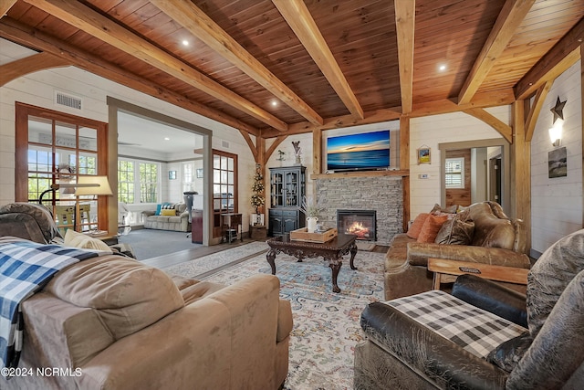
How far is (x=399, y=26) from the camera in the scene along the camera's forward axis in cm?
226

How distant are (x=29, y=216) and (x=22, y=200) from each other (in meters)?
1.21

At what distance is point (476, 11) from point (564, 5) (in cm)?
80

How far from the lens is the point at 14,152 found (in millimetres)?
2641

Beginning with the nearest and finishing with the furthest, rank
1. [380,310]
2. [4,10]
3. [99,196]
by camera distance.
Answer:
[380,310], [4,10], [99,196]

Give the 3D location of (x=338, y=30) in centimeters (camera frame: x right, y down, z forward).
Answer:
(50, -177, 266)

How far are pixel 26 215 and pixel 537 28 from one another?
517 centimetres

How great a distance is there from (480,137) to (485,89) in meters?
0.83

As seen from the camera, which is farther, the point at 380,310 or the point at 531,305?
the point at 380,310

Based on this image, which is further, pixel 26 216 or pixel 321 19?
pixel 321 19

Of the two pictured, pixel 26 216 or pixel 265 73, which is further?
pixel 265 73

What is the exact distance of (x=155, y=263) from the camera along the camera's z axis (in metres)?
3.81

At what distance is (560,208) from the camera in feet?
10.9

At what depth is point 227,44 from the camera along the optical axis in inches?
103

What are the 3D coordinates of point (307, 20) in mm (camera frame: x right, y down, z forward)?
(151, -1648, 2324)

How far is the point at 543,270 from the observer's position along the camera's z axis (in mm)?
791

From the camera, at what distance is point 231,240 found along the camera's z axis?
5.44 metres

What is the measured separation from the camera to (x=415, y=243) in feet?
7.08

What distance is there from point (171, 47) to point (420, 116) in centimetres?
448

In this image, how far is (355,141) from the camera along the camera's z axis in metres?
5.43

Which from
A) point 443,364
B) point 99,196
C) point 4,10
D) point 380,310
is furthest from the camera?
point 99,196

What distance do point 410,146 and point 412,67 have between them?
2.09 meters

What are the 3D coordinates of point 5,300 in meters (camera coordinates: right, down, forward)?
(-0.91, 0.34, 0.78)
